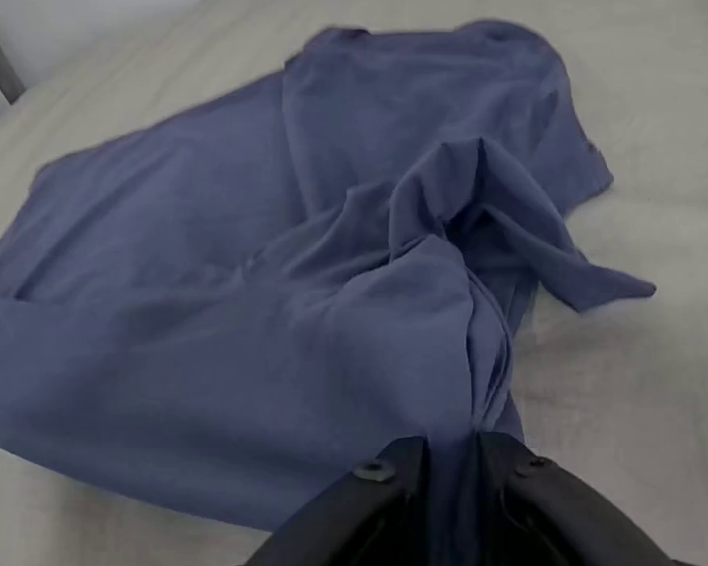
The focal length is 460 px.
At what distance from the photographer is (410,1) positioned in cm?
43.9

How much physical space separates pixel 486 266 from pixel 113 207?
343 millimetres

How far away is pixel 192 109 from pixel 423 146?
0.288 meters

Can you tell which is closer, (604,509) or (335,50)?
(604,509)

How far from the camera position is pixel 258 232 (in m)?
0.289

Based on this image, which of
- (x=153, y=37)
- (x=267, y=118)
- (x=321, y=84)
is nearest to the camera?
(x=321, y=84)

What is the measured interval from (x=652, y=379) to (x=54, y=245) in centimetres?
46.8

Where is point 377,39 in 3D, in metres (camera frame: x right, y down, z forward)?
(0.012, -0.194, 0.335)

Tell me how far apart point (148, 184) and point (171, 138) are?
2.43 inches

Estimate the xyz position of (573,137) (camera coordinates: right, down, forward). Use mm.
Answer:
(119, -80, 222)

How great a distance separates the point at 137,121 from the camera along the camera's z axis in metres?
0.498

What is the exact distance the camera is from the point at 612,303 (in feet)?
0.591

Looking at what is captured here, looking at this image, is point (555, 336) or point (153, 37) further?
point (153, 37)

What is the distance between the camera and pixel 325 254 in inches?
9.20

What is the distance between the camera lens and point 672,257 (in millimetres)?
177

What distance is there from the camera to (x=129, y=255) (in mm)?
327

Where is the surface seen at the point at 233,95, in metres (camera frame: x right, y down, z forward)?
(-0.123, -0.176, 0.415)

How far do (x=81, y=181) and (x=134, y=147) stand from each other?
0.078m

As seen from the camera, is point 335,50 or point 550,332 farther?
point 335,50

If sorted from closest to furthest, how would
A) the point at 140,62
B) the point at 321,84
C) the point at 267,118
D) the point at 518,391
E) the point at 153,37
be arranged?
the point at 518,391, the point at 321,84, the point at 267,118, the point at 140,62, the point at 153,37

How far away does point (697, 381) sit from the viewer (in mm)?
146

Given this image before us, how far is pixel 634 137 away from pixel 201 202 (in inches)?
11.81

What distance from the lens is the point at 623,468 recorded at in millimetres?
144
